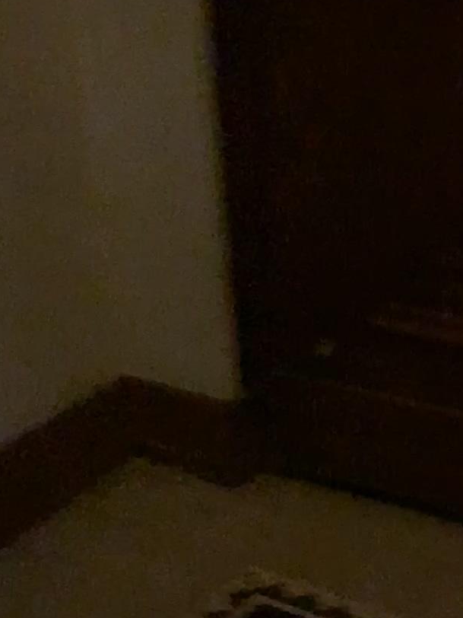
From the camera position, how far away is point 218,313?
9.44ft

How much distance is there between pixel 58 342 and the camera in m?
2.93

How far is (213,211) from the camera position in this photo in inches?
109

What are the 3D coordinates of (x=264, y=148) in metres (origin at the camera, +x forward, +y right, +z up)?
(2.71, 0.07, 0.36)

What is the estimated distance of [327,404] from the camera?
9.28ft

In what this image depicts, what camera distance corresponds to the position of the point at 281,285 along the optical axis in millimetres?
2818

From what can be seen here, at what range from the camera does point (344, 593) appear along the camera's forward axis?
2.52 m

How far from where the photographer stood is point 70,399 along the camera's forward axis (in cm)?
300

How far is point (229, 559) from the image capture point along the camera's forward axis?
105 inches

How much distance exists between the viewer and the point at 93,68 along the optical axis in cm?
278
